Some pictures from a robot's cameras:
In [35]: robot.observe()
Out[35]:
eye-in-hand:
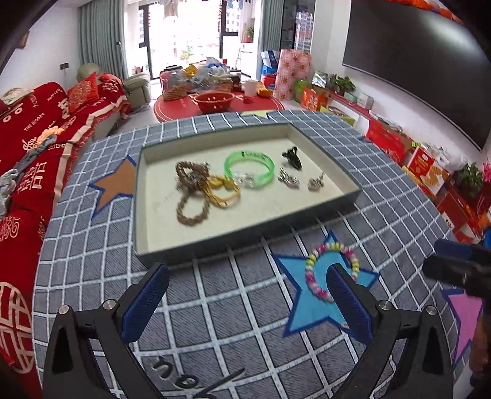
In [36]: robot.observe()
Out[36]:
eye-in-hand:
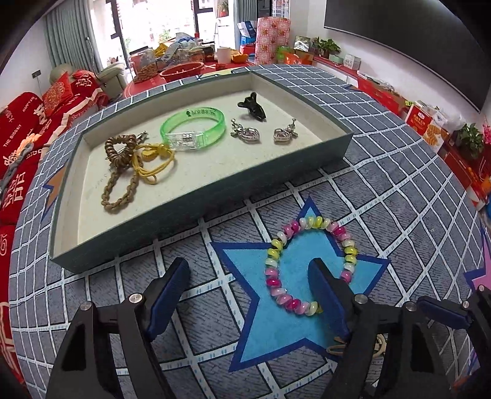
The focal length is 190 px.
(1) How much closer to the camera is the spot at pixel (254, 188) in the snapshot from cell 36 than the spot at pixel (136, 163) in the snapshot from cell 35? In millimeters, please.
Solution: 155 mm
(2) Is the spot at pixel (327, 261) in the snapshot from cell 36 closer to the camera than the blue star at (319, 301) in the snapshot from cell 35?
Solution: yes
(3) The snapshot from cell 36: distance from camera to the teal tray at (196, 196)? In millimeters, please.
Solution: ~117 mm
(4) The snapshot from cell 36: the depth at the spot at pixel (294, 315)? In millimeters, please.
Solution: ~102 mm
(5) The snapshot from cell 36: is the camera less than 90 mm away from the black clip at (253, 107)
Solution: no
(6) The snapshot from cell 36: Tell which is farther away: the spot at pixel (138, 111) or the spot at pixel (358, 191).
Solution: the spot at pixel (138, 111)
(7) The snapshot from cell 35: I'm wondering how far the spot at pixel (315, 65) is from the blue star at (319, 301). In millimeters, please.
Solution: ~2901 mm
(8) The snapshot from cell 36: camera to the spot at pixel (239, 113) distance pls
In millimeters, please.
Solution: ~221 mm
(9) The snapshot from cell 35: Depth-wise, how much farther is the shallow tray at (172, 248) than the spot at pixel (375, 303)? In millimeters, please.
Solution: ~95 mm
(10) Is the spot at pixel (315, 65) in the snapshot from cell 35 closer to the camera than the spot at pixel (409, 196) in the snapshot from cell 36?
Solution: no
